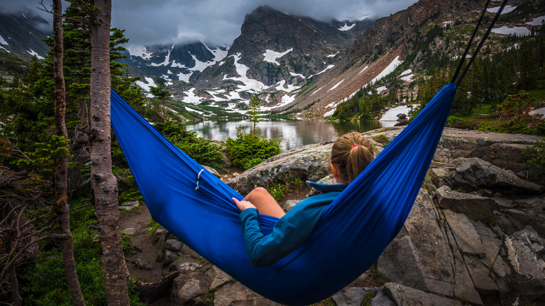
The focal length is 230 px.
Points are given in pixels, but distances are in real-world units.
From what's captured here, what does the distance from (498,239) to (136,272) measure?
520 centimetres

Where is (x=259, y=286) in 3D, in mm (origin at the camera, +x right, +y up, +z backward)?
(-89, -912, -1562)

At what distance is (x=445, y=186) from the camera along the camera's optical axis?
3541 millimetres

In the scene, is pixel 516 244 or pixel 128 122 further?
pixel 516 244

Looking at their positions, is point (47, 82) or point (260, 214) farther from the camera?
point (47, 82)

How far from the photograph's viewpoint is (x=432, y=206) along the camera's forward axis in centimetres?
326

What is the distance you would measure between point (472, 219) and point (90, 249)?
604cm

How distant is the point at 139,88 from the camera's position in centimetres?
1027

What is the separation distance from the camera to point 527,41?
162 feet

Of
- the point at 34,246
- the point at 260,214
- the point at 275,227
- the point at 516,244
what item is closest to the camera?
the point at 275,227

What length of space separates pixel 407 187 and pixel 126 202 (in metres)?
7.32

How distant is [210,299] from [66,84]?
7.94 metres

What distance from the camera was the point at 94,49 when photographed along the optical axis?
1971mm

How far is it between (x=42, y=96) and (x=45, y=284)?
25.9ft

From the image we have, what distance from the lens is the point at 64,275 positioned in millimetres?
3268

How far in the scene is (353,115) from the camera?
200 feet

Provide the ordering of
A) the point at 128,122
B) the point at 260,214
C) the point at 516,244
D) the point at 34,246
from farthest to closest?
the point at 34,246, the point at 516,244, the point at 128,122, the point at 260,214

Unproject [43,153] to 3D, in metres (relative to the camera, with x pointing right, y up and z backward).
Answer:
(-1.73, 0.00, -1.72)

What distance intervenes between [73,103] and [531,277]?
11052 millimetres

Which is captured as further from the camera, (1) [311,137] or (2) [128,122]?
(1) [311,137]

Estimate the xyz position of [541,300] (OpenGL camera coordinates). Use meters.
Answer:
(2.74, -1.50, -2.32)

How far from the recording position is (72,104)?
7730 millimetres

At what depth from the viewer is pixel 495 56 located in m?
46.3
